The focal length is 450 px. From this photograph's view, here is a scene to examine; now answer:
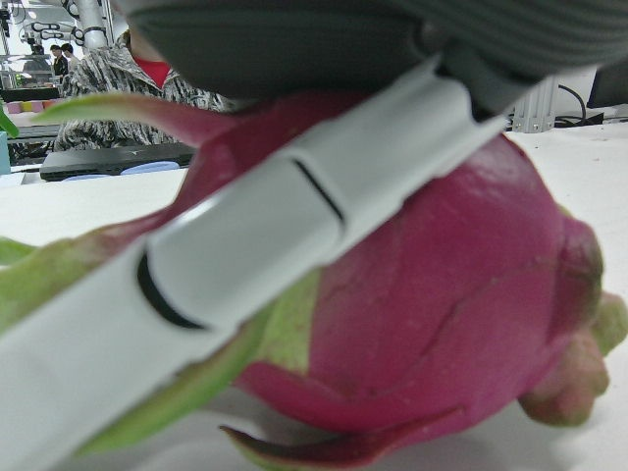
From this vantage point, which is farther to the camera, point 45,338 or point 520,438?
point 520,438

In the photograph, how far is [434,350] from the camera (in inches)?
3.51

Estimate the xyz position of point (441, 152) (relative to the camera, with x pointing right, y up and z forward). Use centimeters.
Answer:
(2.0, 1.3, 7.3)

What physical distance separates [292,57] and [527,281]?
0.06 meters

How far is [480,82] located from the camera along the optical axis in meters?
0.07

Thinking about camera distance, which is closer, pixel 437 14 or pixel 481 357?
pixel 437 14

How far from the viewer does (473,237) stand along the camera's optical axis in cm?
8.9

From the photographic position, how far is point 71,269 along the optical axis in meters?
0.09

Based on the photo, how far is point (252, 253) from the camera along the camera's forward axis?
0.210 ft

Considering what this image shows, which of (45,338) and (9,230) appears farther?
(9,230)

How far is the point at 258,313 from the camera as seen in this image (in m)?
0.08

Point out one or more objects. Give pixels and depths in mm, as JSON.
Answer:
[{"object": "fruit", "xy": [443, 294], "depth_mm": 88}]

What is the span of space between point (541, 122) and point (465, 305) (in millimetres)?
757

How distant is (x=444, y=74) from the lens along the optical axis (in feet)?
0.24

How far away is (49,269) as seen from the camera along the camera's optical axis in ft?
0.31

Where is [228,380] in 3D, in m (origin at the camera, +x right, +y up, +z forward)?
(-0.016, -0.026, 0.081)

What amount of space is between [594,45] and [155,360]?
0.247 feet

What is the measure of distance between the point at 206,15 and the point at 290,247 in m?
0.04
